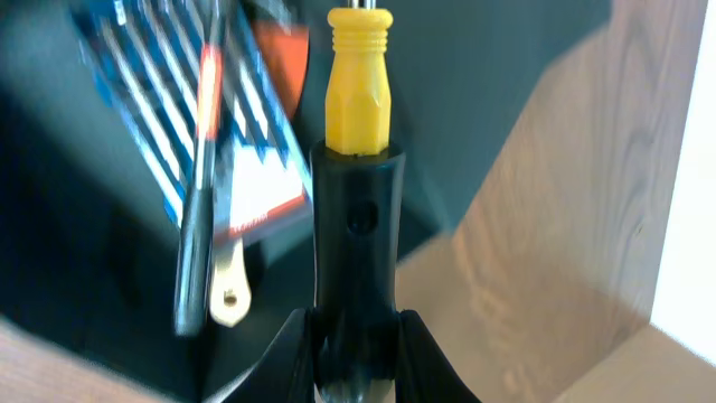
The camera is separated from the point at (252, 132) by 192 millimeters.
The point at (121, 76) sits 160 millimeters from the camera.
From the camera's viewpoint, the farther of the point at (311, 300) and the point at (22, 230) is the point at (311, 300).
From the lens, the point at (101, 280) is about 197 millimeters away.
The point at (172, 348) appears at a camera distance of 213 millimeters.
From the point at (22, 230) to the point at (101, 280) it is 44 millimeters.
